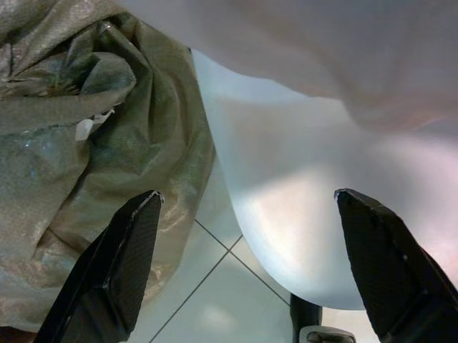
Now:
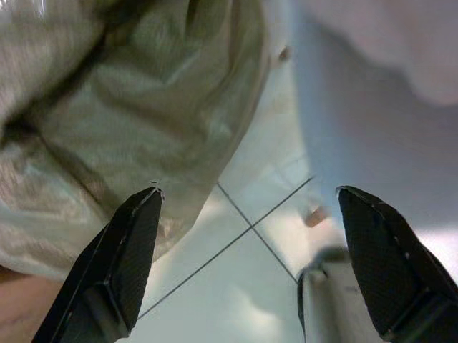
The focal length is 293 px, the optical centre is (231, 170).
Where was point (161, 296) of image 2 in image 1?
[156, 330]
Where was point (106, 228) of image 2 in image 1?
on the gripper
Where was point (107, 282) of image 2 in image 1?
on the gripper
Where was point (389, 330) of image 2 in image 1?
on the gripper
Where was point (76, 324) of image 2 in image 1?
on the gripper
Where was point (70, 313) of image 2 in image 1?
on the gripper
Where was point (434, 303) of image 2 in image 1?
on the gripper
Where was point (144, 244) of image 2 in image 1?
on the gripper
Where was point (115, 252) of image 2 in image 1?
on the gripper
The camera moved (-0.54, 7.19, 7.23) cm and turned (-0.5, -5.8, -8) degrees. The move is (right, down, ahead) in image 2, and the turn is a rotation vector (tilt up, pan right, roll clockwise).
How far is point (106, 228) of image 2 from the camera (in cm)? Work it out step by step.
In image 1: it moves with the camera, so can't triangulate
Estimated depth: about 8.2 cm
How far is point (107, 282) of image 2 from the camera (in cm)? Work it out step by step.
In image 1: it moves with the camera, so can't triangulate
Estimated depth: about 6.8 cm
